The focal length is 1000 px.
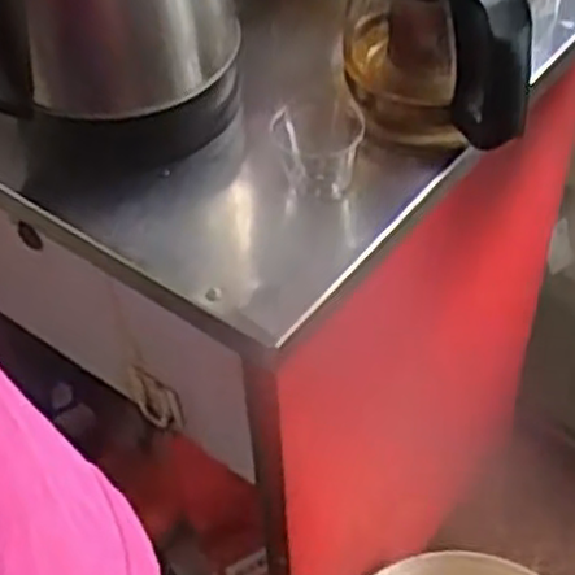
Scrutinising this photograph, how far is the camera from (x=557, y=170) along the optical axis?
75.3 cm

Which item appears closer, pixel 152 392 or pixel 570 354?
pixel 152 392

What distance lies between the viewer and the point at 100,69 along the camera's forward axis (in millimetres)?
610

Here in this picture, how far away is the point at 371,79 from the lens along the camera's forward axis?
2.171 feet

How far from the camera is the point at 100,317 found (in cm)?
69.9

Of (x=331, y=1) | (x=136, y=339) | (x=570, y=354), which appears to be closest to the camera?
(x=136, y=339)

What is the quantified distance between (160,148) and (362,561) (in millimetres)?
457

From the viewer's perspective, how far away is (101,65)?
0.608m

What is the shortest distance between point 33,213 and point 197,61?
14.3 centimetres

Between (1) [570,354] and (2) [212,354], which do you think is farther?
(1) [570,354]

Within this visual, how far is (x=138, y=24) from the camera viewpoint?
1.991 feet

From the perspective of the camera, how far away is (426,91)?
621 mm

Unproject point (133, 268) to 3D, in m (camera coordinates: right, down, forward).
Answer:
(-0.091, -0.012, 0.587)

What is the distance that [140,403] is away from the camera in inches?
29.22

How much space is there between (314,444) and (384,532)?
9.77 inches

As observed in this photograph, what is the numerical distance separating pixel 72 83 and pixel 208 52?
89mm

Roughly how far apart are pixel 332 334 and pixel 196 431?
154 mm

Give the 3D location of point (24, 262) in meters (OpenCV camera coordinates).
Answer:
(-0.190, -0.018, 0.717)

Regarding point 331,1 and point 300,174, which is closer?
point 300,174

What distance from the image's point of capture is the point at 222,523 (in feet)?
3.164

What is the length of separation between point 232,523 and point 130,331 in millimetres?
346

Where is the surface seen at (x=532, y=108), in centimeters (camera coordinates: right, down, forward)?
(17.4, -12.7, 71.3)

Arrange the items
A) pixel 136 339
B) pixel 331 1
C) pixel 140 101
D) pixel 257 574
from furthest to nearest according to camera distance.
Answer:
pixel 257 574
pixel 331 1
pixel 136 339
pixel 140 101
